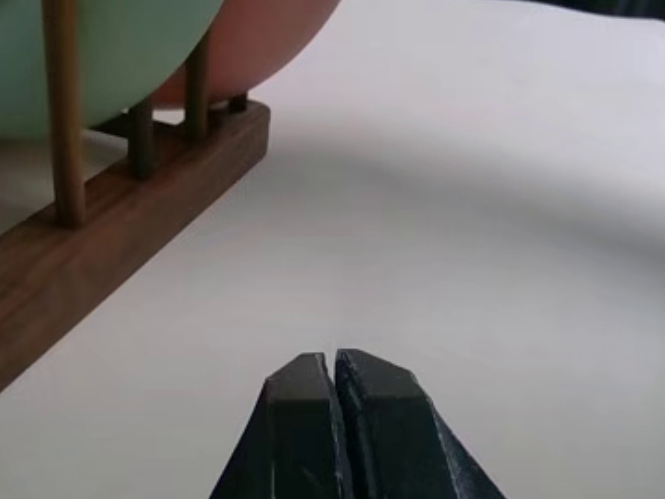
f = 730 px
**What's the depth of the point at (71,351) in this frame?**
0.170 m.

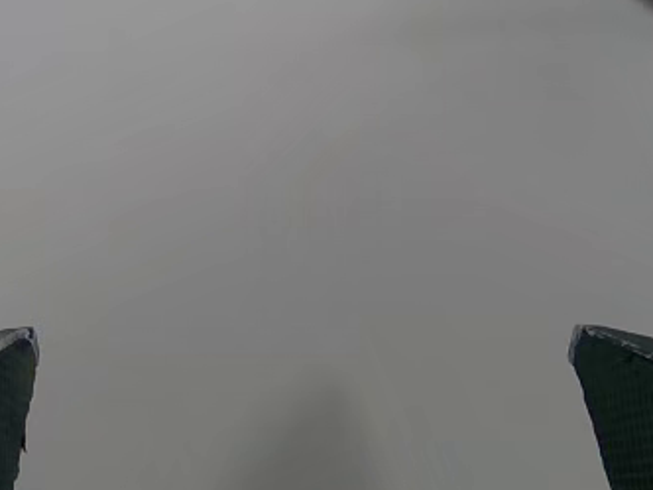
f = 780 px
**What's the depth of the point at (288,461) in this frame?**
0.136 m.

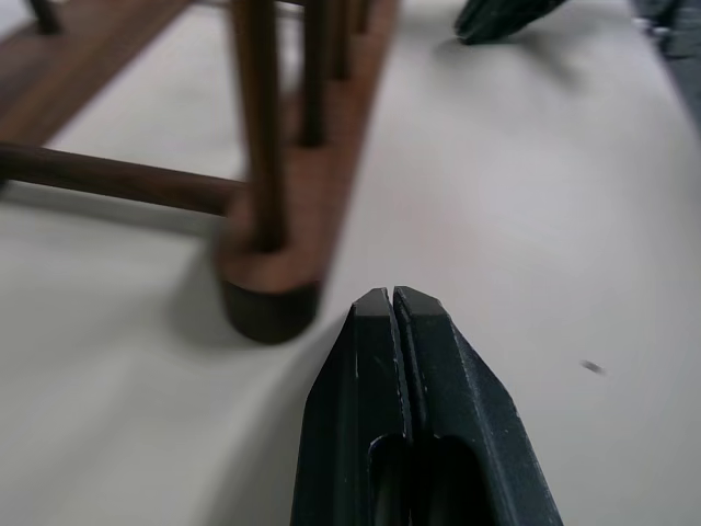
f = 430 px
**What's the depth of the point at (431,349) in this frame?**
0.069 m.

